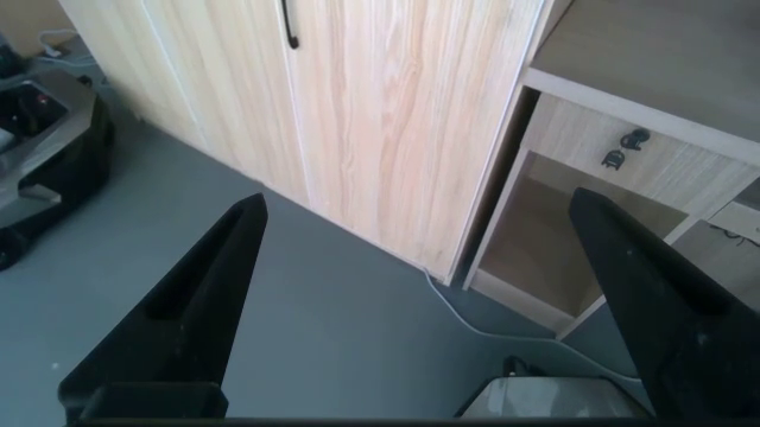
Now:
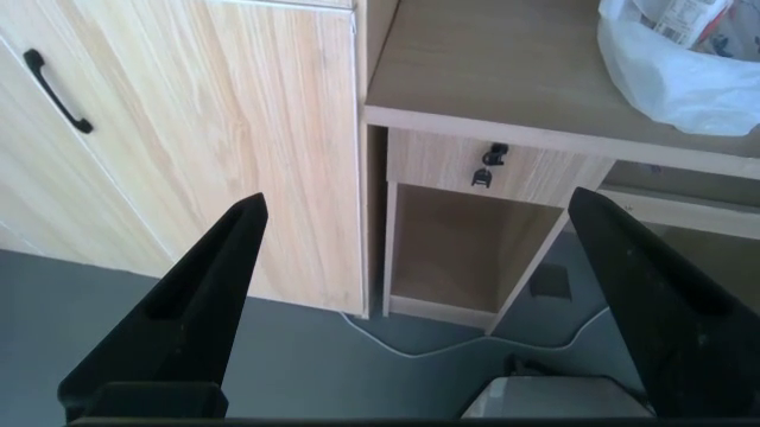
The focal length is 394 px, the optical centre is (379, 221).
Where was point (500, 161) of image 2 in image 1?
[637, 147]
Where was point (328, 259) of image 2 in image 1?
[438, 210]
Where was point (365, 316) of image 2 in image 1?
[446, 282]
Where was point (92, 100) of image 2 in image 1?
[308, 20]
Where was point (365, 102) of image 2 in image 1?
[529, 64]
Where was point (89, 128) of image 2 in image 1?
[296, 45]
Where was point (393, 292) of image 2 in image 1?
[481, 266]
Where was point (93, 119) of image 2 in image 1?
[302, 37]
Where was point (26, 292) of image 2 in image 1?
[186, 178]
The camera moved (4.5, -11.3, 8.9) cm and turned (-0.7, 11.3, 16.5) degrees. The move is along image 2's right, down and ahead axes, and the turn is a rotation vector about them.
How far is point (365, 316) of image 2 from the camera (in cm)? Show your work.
In image 1: (446, 282)
Lens distortion: small
Corrected for the turn = (446, 282) rotated by (0.7, -11.3, -16.5) degrees = (382, 266)
Shift in y = 266 - 316 = -50 px
Pixels from centre = 266 - 221 = 45 px
Depth = (focal length × move down - pixels from centre × move ahead) / shift = (394 × (-11.3) - 45 × 8.9) / (-50) = (-4452.2 - 400.5) / (-50) = -4852.7 / (-50) = 97.1 cm
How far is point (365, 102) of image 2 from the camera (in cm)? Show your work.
In image 1: (529, 64)
Lens distortion: small
Corrected for the turn = (529, 64) rotated by (0.7, -11.3, -16.5) degrees = (398, 41)
Shift in y = 41 - 102 = -61 px
Pixels from centre = 41 - 221 = -180 px
Depth = (focal length × move down - pixels from centre × move ahead) / shift = (394 × (-11.3) - (-180) × 8.9) / (-61) = (-4452.2 - (-1602)) / (-61) = -2850.2 / (-61) = 46.7 cm
